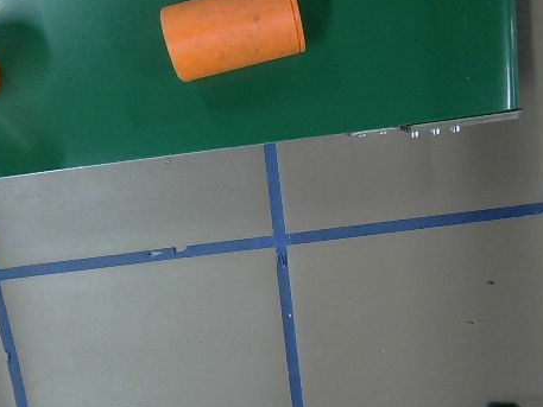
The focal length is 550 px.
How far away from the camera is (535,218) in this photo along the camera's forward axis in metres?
0.46

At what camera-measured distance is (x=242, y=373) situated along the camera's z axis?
1.600 feet

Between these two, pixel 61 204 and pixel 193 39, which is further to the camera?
pixel 61 204

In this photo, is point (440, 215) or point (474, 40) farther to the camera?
point (440, 215)

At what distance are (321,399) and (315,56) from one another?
0.30 metres

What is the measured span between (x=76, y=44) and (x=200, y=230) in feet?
0.57

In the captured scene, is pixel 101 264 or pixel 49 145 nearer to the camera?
pixel 49 145

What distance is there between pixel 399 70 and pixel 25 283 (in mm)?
348

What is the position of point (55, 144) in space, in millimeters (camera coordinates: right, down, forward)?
(-146, -40, 375)

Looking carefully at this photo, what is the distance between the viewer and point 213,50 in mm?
339

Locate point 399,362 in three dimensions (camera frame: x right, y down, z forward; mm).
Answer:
(114, 142, 487)

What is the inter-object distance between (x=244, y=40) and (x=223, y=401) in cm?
31.9

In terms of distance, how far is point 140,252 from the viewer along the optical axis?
464 mm

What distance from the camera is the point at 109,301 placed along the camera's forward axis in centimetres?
47.3

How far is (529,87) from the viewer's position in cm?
44.0

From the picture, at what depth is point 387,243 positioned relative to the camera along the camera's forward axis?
18.31 inches

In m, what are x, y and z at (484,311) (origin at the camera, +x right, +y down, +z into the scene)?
(0.185, 0.094, 0.478)

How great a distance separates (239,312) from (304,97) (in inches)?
7.95

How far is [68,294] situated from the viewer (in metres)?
0.47

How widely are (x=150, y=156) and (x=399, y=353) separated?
27.8 cm

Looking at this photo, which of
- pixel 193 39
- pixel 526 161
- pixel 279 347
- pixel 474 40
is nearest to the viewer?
pixel 193 39

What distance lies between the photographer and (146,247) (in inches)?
18.26

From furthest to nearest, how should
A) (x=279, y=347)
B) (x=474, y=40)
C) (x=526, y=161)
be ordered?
(x=279, y=347) > (x=526, y=161) > (x=474, y=40)
